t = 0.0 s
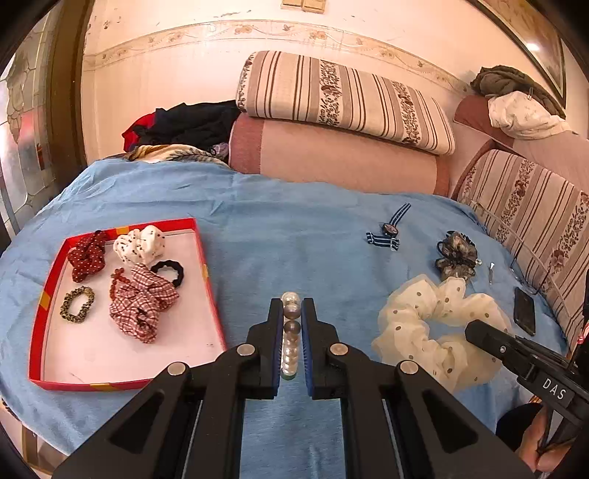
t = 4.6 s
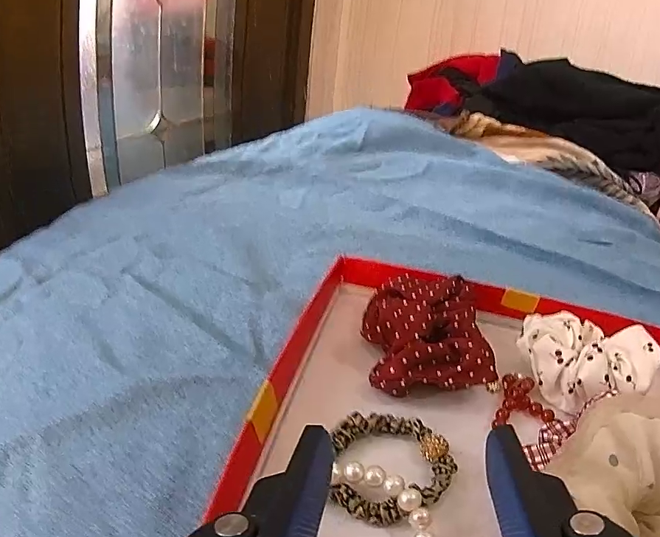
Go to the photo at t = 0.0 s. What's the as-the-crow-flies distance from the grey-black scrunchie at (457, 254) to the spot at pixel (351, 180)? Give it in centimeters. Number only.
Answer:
40.8
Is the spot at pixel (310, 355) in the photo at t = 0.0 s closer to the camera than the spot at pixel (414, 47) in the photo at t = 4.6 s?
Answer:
yes
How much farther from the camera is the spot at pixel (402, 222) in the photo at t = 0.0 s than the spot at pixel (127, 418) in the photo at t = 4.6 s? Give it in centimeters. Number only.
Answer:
31.6
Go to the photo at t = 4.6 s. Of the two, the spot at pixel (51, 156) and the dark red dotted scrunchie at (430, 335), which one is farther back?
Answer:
spot at pixel (51, 156)
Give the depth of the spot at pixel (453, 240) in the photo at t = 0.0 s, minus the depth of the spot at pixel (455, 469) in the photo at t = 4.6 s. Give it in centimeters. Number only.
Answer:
19.0
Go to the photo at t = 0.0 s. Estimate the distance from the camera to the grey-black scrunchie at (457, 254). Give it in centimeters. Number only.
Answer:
37.4
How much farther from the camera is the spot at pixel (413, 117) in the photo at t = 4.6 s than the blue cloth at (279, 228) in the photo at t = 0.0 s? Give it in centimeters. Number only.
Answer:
23.6
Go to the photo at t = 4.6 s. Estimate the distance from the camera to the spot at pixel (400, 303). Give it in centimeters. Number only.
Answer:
25.1
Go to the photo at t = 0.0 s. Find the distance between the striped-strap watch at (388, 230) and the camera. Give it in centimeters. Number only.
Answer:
46.9
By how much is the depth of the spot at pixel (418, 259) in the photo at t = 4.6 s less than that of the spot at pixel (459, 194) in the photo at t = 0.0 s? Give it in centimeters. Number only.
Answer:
32.3
